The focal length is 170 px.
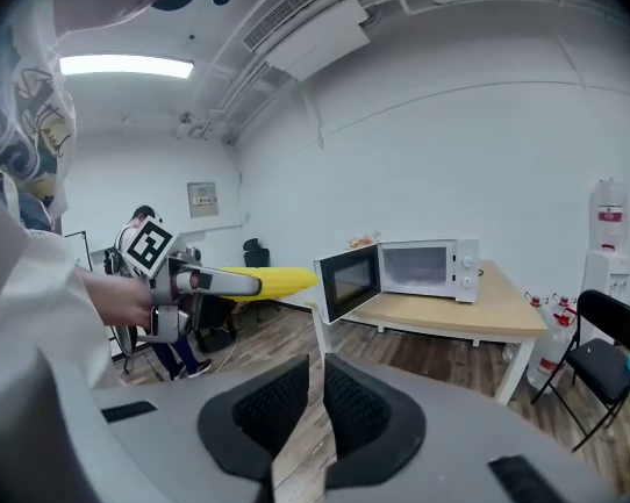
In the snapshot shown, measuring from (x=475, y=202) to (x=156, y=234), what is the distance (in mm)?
1667

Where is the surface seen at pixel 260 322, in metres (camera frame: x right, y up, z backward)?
(-0.764, -0.987, -2.292)

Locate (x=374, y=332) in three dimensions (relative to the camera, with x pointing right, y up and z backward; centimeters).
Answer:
(61.1, -82.3, -162.3)

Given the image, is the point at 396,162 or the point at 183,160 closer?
the point at 396,162

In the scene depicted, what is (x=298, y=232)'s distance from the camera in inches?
87.05

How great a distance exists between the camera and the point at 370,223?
1.599 m

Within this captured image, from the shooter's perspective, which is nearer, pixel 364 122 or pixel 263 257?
pixel 364 122

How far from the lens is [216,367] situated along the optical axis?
1383 millimetres

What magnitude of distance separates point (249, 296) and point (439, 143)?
165.7 cm

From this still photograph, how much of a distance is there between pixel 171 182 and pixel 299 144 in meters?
1.907

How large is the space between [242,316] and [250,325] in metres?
0.421

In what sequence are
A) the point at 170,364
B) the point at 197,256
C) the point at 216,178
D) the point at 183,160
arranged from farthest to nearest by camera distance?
1. the point at 216,178
2. the point at 183,160
3. the point at 170,364
4. the point at 197,256

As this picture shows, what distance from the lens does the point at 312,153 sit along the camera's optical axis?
1875 millimetres

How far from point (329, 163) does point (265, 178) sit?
1.113m

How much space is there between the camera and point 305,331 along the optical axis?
190.6 centimetres

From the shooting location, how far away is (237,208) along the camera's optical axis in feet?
9.451

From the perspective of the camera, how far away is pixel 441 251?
80.0cm

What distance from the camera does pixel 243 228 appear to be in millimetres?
2959

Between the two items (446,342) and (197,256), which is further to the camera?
(446,342)

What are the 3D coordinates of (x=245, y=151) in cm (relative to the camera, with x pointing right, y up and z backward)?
(-114.3, 167.8, -265.5)

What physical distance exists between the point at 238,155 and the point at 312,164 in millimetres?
1724

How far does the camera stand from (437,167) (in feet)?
3.798

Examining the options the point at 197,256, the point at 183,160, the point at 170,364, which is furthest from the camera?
the point at 183,160
